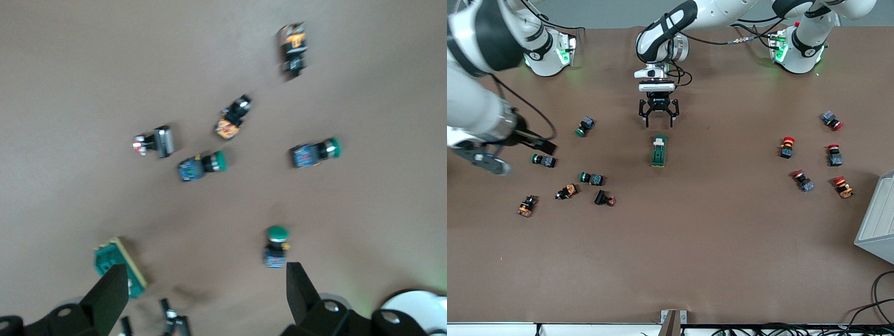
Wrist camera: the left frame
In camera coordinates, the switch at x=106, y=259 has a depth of 49cm.
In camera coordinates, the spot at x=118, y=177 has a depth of 49cm.
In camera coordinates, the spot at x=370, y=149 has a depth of 49cm.
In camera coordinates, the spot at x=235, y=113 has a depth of 44cm.
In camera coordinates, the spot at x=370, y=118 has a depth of 48cm.
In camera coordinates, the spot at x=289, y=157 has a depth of 49cm.
